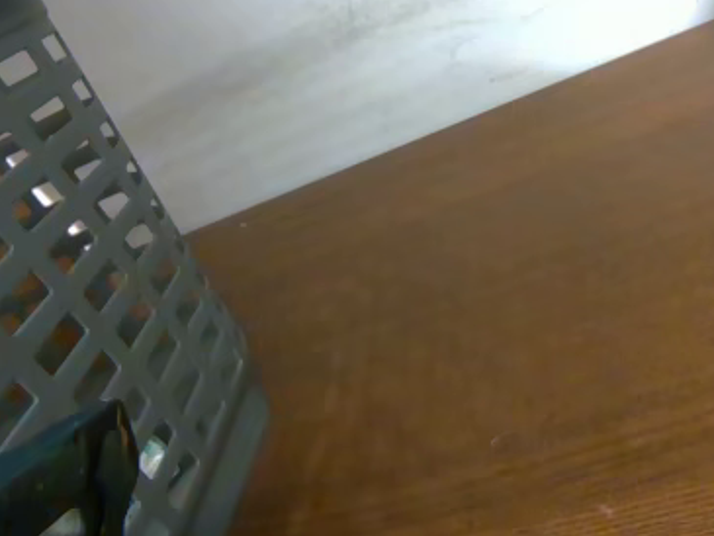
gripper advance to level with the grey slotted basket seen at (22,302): 15.4 centimeters
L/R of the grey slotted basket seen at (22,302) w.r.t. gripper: left
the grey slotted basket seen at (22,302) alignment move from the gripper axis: 18.5 centimeters left; 8.5 centimeters down
